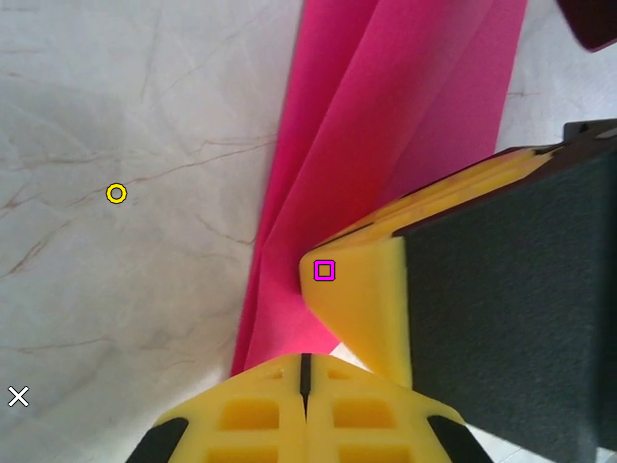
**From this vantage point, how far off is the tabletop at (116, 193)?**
7.8 centimetres

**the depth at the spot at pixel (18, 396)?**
7.5 centimetres

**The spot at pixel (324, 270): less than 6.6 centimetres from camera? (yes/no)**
No

